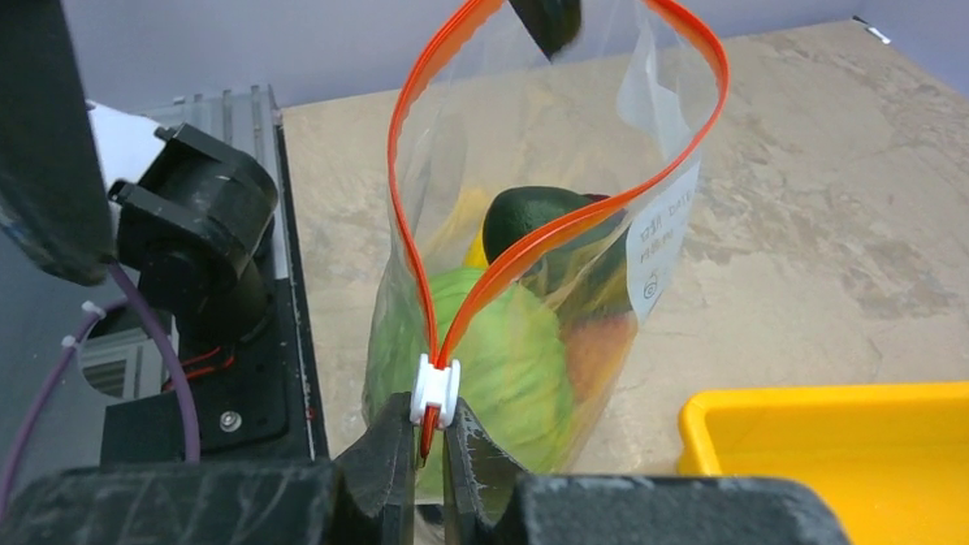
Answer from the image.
The yellow tray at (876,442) sits 345 millimeters from the gripper's fingertips.
